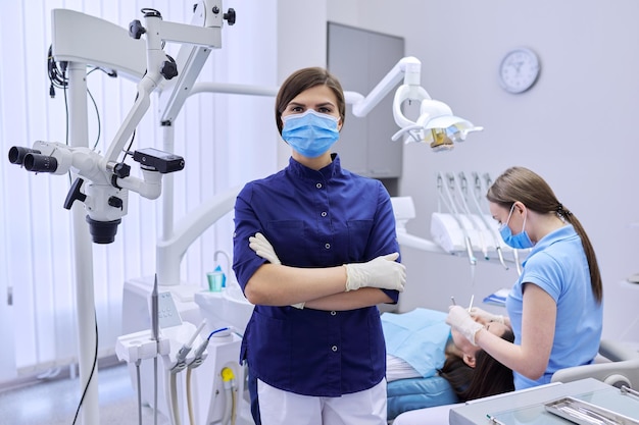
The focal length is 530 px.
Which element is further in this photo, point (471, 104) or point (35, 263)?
point (471, 104)

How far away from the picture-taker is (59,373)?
281cm

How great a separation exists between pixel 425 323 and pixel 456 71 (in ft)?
6.71

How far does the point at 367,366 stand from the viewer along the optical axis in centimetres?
124

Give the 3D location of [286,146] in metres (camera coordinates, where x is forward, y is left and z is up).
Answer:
(3.29, 0.21, 0.41)

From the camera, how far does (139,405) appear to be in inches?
51.1

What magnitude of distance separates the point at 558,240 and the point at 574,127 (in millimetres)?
1715

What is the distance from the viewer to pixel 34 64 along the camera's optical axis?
2.51 meters

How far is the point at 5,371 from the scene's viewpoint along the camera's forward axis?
101 inches

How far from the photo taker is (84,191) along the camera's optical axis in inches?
45.6

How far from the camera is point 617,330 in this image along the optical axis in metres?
2.83

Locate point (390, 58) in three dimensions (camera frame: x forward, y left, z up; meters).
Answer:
(3.72, -0.50, 1.08)

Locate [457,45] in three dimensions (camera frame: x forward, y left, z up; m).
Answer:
(3.51, -0.91, 1.10)

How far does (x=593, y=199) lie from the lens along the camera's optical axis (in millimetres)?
2879

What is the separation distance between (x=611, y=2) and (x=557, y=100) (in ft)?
1.78

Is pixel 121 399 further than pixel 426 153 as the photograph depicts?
No

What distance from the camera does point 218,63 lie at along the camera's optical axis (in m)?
3.09

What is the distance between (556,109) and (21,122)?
2.78 metres

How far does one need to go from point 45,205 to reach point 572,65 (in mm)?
2838

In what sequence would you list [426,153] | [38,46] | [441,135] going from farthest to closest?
[426,153], [38,46], [441,135]

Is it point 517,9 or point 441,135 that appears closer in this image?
point 441,135

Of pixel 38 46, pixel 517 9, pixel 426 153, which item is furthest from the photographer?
pixel 426 153

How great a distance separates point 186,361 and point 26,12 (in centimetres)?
200
